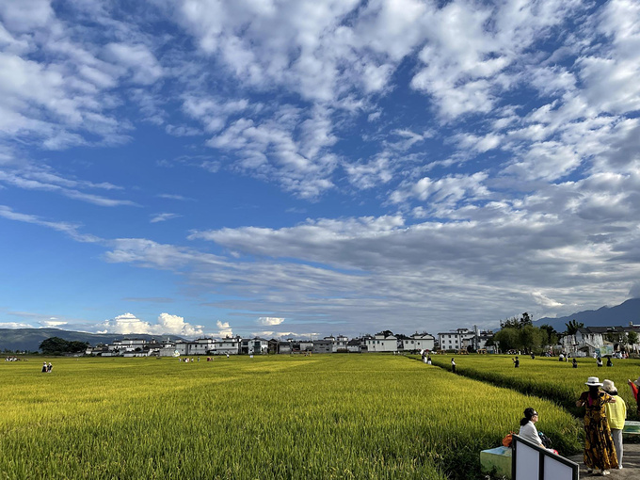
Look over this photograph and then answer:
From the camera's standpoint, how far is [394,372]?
126ft

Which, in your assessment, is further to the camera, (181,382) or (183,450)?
(181,382)

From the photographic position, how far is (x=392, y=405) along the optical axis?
15711 millimetres

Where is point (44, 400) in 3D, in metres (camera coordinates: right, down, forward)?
(-13.31, 7.76, 20.20)

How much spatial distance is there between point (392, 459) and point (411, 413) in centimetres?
524

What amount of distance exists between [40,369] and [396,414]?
56371mm

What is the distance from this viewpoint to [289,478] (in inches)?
304

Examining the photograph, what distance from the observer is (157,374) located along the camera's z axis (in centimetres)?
4156

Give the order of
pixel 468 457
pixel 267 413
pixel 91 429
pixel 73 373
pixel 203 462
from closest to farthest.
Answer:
pixel 203 462 < pixel 468 457 < pixel 91 429 < pixel 267 413 < pixel 73 373

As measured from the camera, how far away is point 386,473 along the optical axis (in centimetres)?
755

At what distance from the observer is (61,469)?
327 inches

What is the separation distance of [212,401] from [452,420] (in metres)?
10.3

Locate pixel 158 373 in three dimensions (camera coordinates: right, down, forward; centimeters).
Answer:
(-1674, 1381, 4334)

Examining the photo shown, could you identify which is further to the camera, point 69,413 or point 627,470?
point 69,413

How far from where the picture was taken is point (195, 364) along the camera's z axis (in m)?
66.8

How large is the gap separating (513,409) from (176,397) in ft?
47.9

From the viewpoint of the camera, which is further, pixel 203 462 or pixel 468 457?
pixel 468 457

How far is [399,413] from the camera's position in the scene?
13.6 meters

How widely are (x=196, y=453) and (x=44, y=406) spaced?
41.9 feet

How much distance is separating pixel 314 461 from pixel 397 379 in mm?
22222

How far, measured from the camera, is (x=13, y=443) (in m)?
10.3

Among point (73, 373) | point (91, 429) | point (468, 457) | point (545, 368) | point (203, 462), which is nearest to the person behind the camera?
point (203, 462)

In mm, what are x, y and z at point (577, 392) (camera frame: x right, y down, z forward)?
(11945, 7097, 19391)
